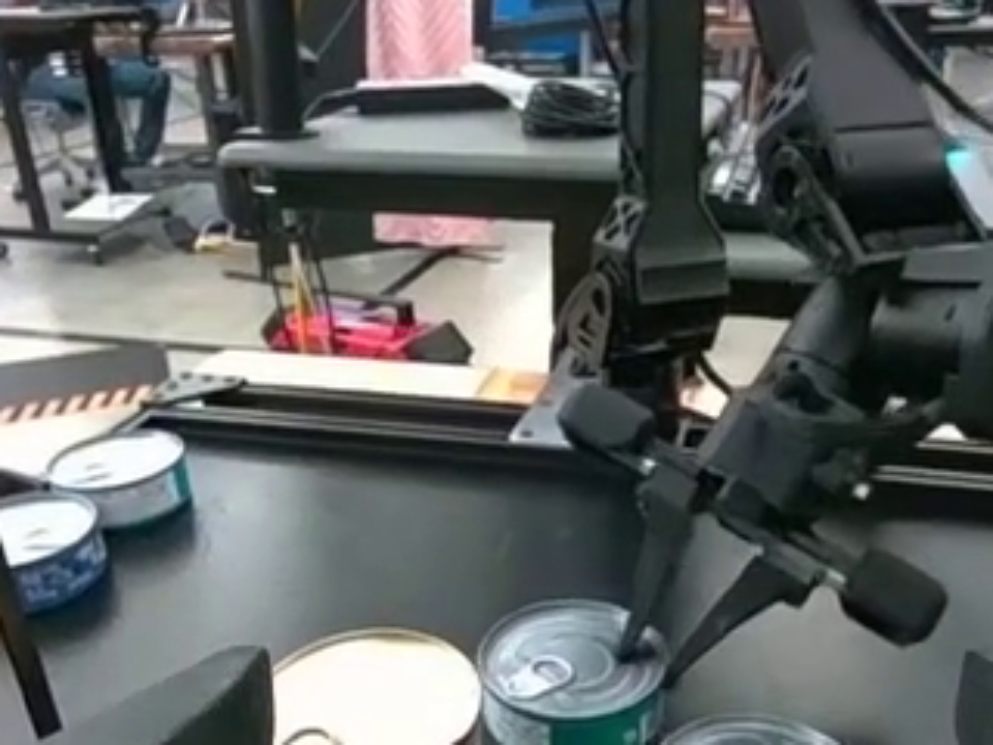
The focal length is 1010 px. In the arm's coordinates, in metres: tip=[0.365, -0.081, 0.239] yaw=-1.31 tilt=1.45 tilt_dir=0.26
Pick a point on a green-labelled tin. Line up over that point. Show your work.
Green-labelled tin: at (572, 690)
Spot straight below the gripper: below the picture
Error right in the picture ≈ 0.011 m
Error up in the picture ≈ 0.267 m
Picture right, in the arm's axes = (cos(yaw), sin(yaw)) = (cos(-1.31), sin(-1.31)) = (0.258, -0.966)
Picture up, in the arm's axes = (-sin(yaw), cos(yaw)) = (0.966, 0.258)
Move = error right × picture right + error up × picture up = 0.011 × (0.258, -0.966) + 0.267 × (0.966, 0.258) = (0.261, 0.058) m
New position = tip + move = (0.365, -0.081) + (0.261, 0.058) = (0.626, -0.023) m
Length of the move = √(0.261² + 0.058²) = 0.267 m
Lined up before the move (within 0.02 m)? 0.267 ≥ 0.02, so no
